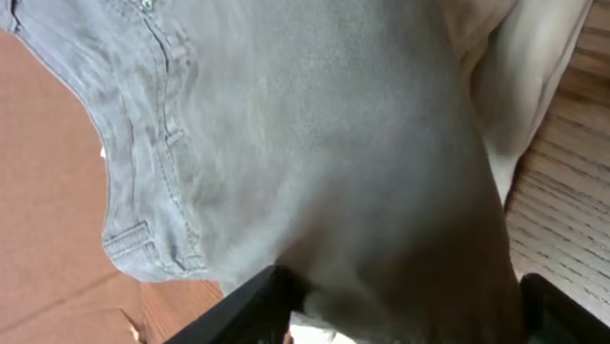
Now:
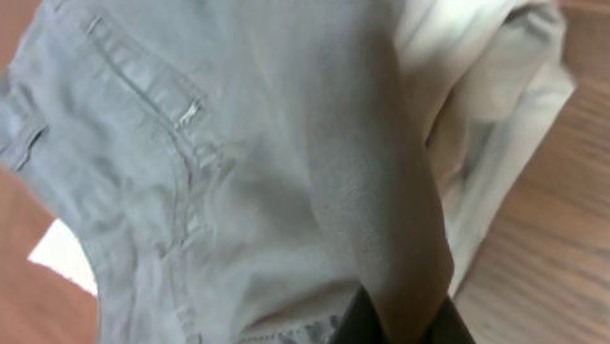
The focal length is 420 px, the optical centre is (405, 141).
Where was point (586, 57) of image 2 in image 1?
out of view
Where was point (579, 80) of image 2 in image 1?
out of view
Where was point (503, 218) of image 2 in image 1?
out of view
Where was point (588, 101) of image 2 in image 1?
out of view
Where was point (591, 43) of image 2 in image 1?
out of view
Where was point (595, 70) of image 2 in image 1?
out of view
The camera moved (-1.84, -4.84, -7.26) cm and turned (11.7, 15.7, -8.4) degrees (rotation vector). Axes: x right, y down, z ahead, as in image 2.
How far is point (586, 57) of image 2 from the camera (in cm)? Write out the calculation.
Match in image 1: out of view, so can't triangulate
Estimated depth ~ 19.1 cm
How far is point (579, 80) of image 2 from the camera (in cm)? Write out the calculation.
Match in image 1: out of view, so can't triangulate
Estimated depth ~ 19.2 cm
